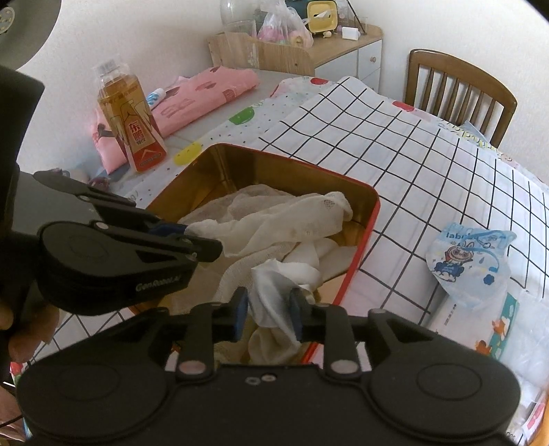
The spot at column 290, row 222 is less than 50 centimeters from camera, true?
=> yes
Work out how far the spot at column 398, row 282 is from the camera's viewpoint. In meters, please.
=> 0.210 meters
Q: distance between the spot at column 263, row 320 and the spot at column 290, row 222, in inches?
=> 3.6 inches
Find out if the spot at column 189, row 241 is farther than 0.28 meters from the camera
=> no
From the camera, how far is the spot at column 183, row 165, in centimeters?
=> 34.5 centimeters
